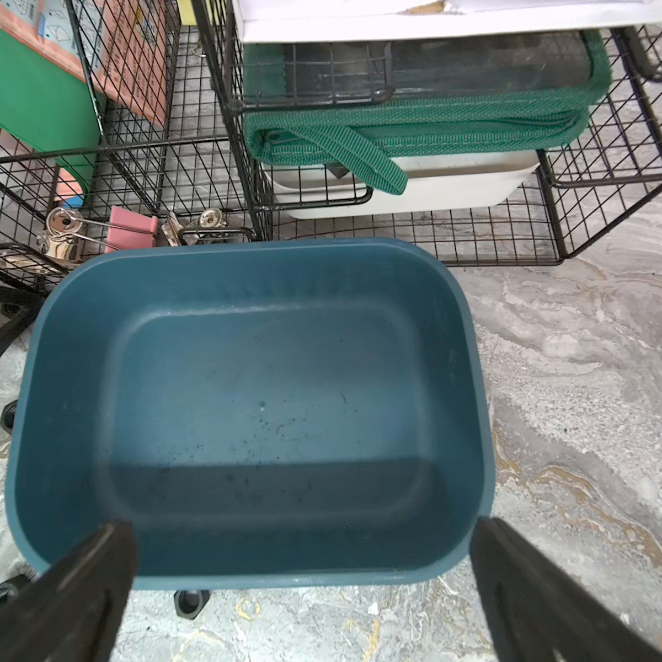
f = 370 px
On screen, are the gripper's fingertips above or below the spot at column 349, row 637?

Above.

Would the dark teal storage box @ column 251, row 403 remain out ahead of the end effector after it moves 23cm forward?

Nope.

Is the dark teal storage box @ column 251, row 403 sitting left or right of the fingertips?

Left.

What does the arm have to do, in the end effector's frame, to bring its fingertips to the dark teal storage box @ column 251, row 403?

Left by 4.1cm, down by 7.4cm and forward by 14.9cm.

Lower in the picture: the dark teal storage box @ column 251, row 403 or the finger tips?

The finger tips.

